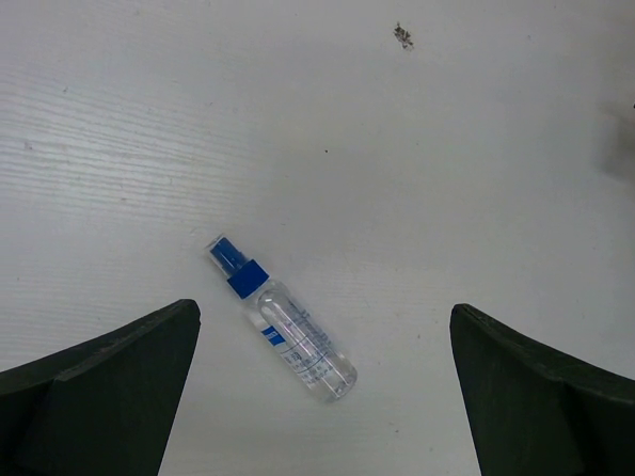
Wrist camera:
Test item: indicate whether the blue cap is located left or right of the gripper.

left

